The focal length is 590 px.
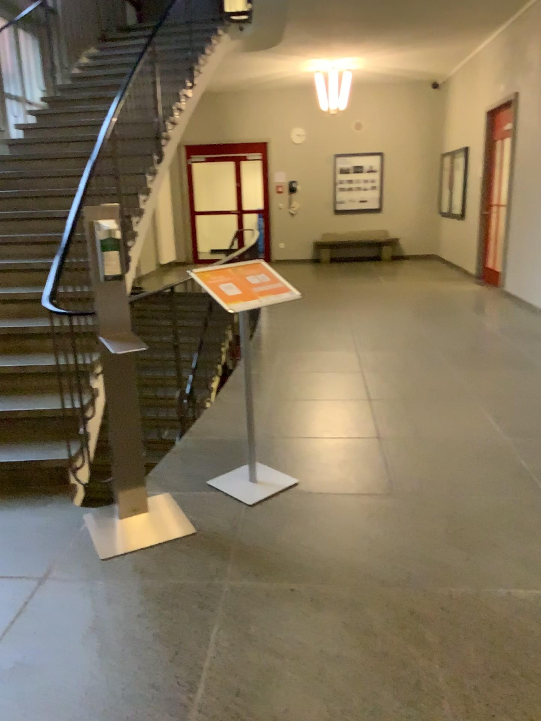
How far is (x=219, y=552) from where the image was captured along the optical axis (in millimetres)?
2355

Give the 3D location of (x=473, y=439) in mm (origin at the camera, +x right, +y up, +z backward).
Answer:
(1155, -491, -3359)

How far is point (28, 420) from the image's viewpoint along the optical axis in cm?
323

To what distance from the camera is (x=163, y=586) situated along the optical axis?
7.06 feet

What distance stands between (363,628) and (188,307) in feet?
7.33

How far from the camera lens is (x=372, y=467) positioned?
10.0 feet

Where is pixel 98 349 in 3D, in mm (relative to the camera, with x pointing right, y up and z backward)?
(-744, 15, -2588)

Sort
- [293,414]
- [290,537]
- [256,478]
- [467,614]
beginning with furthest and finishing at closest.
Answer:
[293,414] > [256,478] > [290,537] > [467,614]

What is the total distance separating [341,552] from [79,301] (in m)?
1.63

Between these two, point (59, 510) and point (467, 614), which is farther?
point (59, 510)

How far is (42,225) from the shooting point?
4.56 metres

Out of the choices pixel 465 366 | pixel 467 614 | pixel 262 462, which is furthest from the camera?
pixel 465 366

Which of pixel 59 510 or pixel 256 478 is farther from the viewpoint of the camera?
pixel 256 478

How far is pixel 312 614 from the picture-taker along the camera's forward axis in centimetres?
199

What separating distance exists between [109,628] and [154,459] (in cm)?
119

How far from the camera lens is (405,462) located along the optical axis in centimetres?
311

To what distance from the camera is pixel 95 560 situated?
232cm

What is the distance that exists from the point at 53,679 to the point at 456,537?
1556mm

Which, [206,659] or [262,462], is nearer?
[206,659]

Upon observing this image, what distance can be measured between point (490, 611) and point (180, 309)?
2.32 meters

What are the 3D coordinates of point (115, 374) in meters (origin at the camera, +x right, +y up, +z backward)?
(-0.64, -0.09, -2.46)

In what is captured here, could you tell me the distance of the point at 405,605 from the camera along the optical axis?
2.02 metres

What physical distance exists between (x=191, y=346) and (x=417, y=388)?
1648 mm
